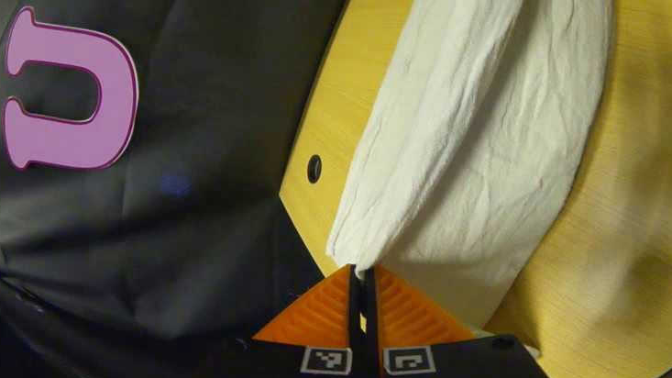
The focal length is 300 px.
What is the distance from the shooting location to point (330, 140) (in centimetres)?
47.7

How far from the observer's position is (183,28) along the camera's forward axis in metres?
0.369

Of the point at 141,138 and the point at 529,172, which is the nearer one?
the point at 529,172

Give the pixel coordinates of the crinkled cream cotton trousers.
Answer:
[505, 85]

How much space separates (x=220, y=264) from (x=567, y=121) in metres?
0.642

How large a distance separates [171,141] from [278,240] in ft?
1.067

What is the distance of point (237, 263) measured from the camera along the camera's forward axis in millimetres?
606

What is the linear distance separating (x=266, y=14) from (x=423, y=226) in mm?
490

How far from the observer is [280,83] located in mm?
509

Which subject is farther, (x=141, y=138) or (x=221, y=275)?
(x=221, y=275)

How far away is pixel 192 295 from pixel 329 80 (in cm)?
59.6

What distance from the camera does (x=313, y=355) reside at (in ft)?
0.249

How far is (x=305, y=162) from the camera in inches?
21.54

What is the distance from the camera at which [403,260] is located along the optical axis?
0.153m

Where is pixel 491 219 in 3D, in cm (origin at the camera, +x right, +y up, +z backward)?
(8.7, -2.3, -15.0)

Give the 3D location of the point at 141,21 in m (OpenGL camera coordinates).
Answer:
(-0.330, 0.282, -0.323)

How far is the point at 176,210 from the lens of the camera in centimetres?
51.5
